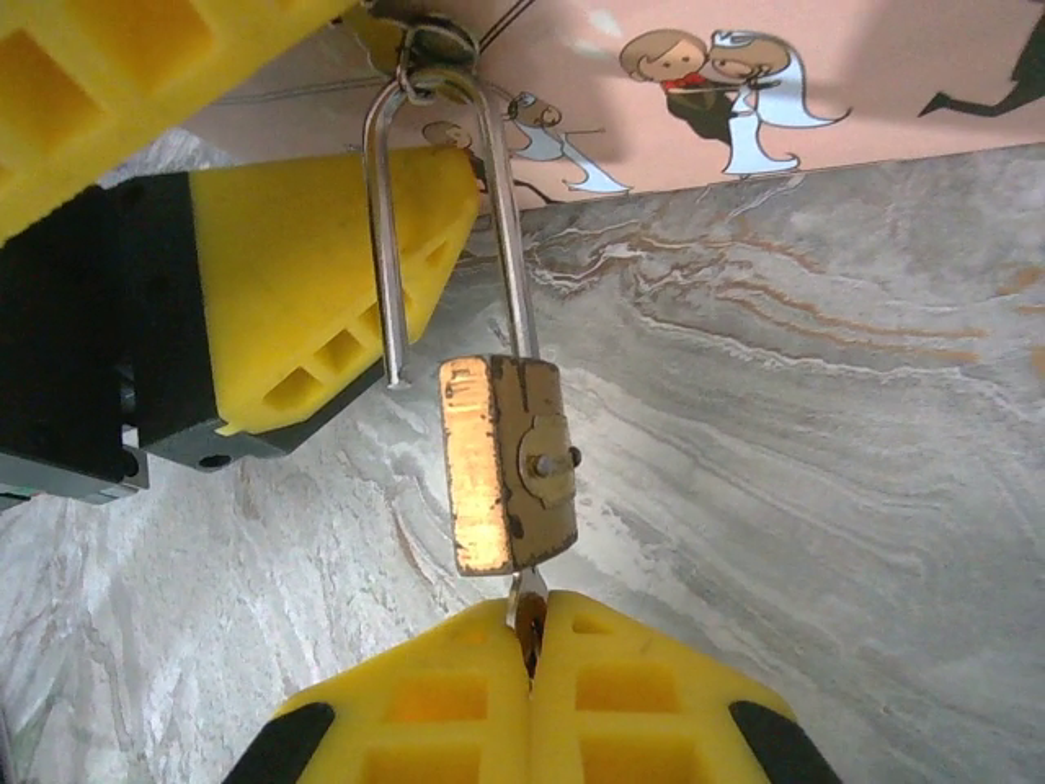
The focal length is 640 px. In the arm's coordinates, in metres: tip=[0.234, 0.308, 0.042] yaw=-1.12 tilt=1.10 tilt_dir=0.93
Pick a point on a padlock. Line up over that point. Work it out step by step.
Padlock: pixel (506, 466)
Where the gripper would land: (630, 644)
Offset right in the picture ≈ 0.016 m (measured in the arm's xy plane; from this camera angle, the point appears left of the landing spot)
Offset up in the picture ≈ 0.017 m
Picture right, in the arm's axes = (cos(yaw), sin(yaw)) = (cos(-1.12), sin(-1.12)) = (0.436, -0.900)
Picture up, in the arm's axes = (-sin(yaw), cos(yaw)) = (0.900, 0.436)
Move = offset right × picture right + offset up × picture up = 0.016 × (0.436, -0.900) + 0.017 × (0.900, 0.436) = (0.022, -0.007) m
Target = tip + move = (0.234, 0.308) + (0.022, -0.007) = (0.256, 0.301) m
Distance to move = √(0.022² + (-0.007)²) = 0.023 m
Lined up to begin with (within 0.02 m)? 0.023 ≥ 0.02, so no
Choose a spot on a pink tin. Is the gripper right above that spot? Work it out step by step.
Pink tin: pixel (900, 66)
Where the gripper would land: (630, 644)
Offset right in the picture ≈ 0.068 m
Offset up in the picture ≈ 0.064 m
Picture right, in the arm's axes = (cos(yaw), sin(yaw)) = (cos(-1.12), sin(-1.12)) = (0.436, -0.900)
Picture up, in the arm's axes = (-sin(yaw), cos(yaw)) = (0.900, 0.436)
Move = offset right × picture right + offset up × picture up = 0.068 × (0.436, -0.900) + 0.064 × (0.900, 0.436) = (0.087, -0.033) m
Target = tip + move = (0.234, 0.308) + (0.087, -0.033) = (0.321, 0.275) m
Distance to move = √(0.087² + (-0.033)²) = 0.093 m
Lined up (within 0.02 m)? 0.093 ≥ 0.02, so no
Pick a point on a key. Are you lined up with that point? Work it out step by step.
Key: pixel (524, 595)
Where the gripper would land: (630, 644)
Offset right in the picture ≈ 0.005 m (measured in the arm's xy plane; from this camera angle, the point appears left of the landing spot)
Offset up in the picture ≈ 0.004 m
Picture right, in the arm's axes = (cos(yaw), sin(yaw)) = (cos(-1.12), sin(-1.12)) = (0.436, -0.900)
Picture up, in the arm's axes = (-sin(yaw), cos(yaw)) = (0.900, 0.436)
Move = offset right × picture right + offset up × picture up = 0.005 × (0.436, -0.900) + 0.004 × (0.900, 0.436) = (0.006, -0.003) m
Target = tip + move = (0.234, 0.308) + (0.006, -0.003) = (0.240, 0.305) m
Distance to move = √(0.006² + (-0.003)²) = 0.007 m
Lined up (within 0.02 m)? 0.007 < 0.02, so yes
